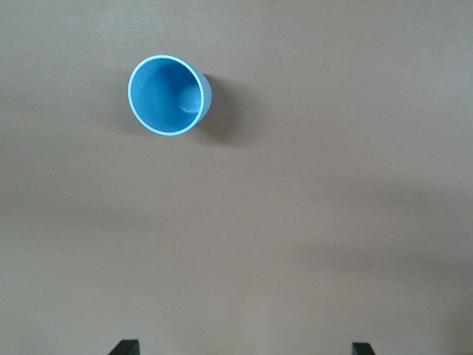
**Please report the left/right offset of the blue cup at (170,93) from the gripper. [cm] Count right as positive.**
-11.6

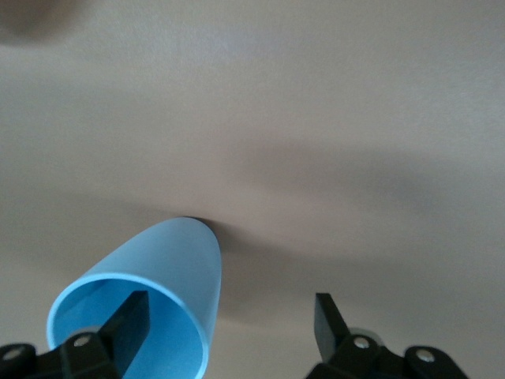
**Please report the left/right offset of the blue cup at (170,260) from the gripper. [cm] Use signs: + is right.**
-3.2

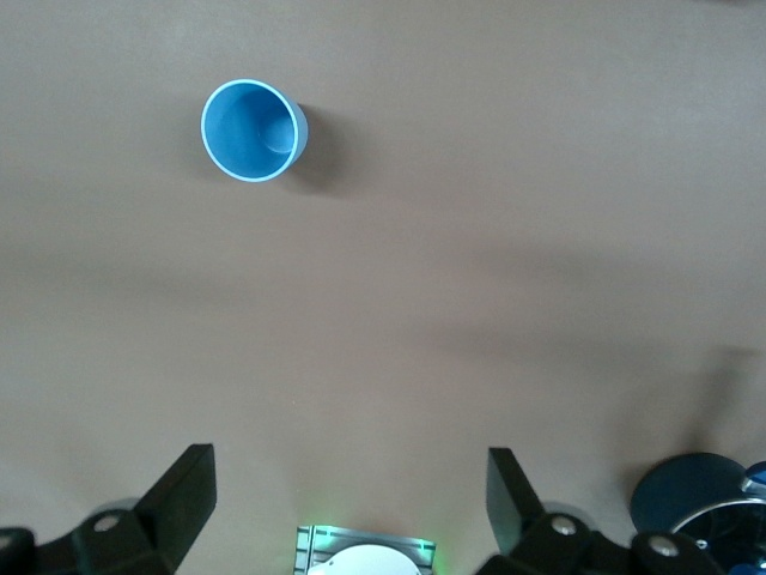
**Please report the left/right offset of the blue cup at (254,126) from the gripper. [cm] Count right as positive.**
-11.7

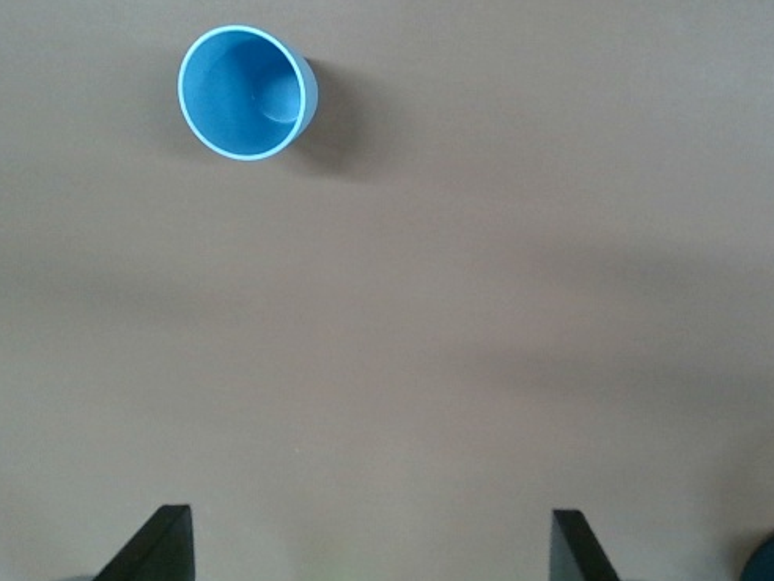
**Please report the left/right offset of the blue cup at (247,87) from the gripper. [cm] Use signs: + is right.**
-11.5

